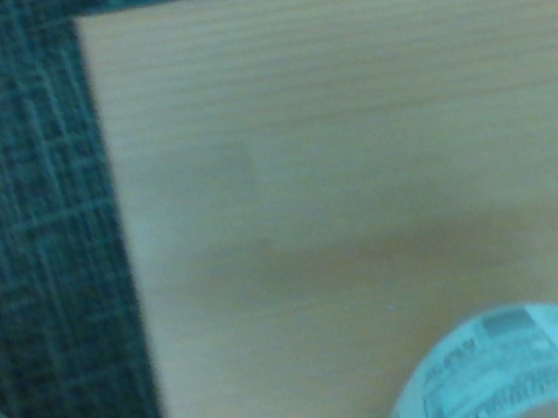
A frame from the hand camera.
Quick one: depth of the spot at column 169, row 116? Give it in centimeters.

That's 31.9 centimeters.

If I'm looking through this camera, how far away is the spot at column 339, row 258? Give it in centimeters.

The camera is 32.3 centimeters from the spot at column 339, row 258.

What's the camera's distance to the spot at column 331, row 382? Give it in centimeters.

It's roughly 32.6 centimeters from the lens.

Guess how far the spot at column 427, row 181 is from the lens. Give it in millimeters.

Close to 321 millimeters.

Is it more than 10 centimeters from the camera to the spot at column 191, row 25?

yep

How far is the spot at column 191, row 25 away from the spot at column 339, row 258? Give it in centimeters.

roughly 7.2 centimeters

